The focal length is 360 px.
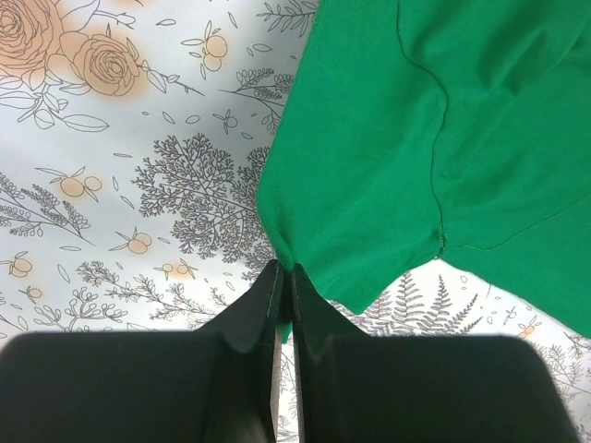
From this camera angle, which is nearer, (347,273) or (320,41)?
(320,41)

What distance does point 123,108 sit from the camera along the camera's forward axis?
0.18 m

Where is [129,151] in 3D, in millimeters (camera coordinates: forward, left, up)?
(189, 83, 38)

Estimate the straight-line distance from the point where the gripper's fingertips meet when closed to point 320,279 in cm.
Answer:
8.3

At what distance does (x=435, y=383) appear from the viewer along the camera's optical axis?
0.03 m

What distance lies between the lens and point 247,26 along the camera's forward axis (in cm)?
17.1

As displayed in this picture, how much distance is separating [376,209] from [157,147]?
13.0cm

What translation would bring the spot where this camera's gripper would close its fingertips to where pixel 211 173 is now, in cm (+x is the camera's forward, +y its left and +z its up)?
(5.3, 4.1, 4.6)

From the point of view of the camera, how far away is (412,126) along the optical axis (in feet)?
0.66

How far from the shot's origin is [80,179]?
19.2cm

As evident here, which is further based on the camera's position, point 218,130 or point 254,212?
point 254,212

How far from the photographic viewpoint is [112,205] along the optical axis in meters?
0.20

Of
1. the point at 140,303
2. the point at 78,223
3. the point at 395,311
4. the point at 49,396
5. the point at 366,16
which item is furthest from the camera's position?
the point at 395,311

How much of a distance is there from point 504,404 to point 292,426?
5.1 cm

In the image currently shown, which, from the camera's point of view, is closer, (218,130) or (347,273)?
(218,130)

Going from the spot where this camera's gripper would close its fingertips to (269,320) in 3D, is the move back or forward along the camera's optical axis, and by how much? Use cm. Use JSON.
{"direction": "back", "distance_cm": 6.4}

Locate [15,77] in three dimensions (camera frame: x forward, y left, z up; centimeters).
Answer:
(16.5, 12.6, 6.8)

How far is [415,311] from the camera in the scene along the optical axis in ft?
0.92

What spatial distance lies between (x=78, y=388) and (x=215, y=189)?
0.18m

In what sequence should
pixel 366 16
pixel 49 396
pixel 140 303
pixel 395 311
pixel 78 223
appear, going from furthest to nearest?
pixel 395 311, pixel 140 303, pixel 78 223, pixel 366 16, pixel 49 396

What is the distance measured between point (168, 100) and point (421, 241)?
0.18 meters

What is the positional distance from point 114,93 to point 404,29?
0.481 feet

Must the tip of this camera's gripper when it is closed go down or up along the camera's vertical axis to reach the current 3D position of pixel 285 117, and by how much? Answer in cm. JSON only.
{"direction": "up", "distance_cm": 7.4}

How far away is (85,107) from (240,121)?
0.249ft

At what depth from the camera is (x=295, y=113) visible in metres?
0.19

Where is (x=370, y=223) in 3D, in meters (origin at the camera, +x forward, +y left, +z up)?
(0.223, -0.051, 0.001)

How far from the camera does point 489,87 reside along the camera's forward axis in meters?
0.20
